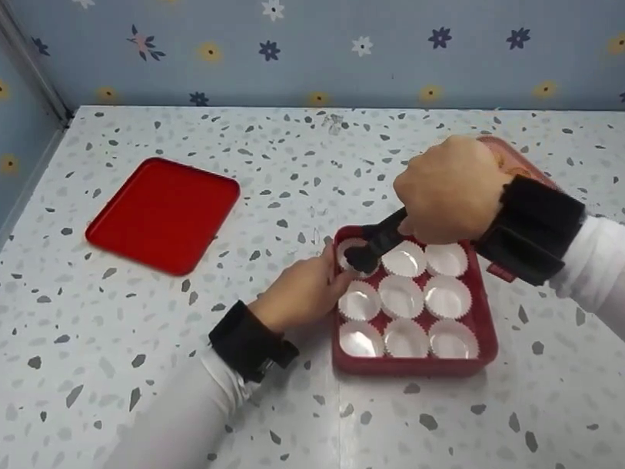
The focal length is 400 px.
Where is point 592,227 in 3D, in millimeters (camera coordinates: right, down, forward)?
(189, -5, 275)

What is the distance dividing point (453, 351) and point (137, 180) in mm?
542

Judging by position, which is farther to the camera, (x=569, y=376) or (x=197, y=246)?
(x=197, y=246)

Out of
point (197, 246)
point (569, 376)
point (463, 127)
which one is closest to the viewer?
point (569, 376)

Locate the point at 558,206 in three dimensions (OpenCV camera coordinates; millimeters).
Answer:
(172, -19, 285)

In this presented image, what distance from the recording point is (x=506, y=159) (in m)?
0.684

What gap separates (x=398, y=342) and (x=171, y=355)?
0.289 m

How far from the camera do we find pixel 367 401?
483 mm

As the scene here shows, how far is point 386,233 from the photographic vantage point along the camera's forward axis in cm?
46.4

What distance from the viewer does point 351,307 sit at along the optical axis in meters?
0.543

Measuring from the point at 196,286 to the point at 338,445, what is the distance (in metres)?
0.275

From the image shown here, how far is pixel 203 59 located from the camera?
2.402 feet

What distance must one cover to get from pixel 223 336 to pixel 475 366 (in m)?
0.301

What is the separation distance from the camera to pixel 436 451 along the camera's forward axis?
0.453 m

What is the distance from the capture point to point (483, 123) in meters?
0.747

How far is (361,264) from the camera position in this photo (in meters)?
0.510

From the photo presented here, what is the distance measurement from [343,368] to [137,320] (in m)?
0.281

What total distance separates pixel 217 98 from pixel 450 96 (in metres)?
0.453

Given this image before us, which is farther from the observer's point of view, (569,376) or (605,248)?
(569,376)

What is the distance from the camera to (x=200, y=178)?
67.5cm

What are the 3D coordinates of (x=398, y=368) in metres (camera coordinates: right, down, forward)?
(0.103, 0.161, 0.490)

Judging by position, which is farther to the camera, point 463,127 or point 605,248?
point 463,127

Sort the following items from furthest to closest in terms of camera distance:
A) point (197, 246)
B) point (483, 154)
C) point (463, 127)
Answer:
point (463, 127) > point (197, 246) > point (483, 154)
